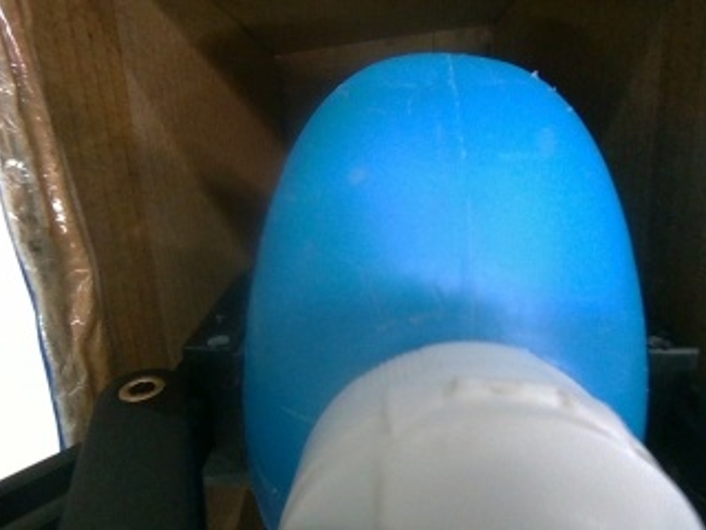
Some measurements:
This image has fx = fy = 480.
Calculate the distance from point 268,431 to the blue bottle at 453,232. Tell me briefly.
Close to 1.6 in.
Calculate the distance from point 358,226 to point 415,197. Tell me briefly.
Close to 0.4 in.
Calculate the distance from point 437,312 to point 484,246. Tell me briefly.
Close to 0.4 in.
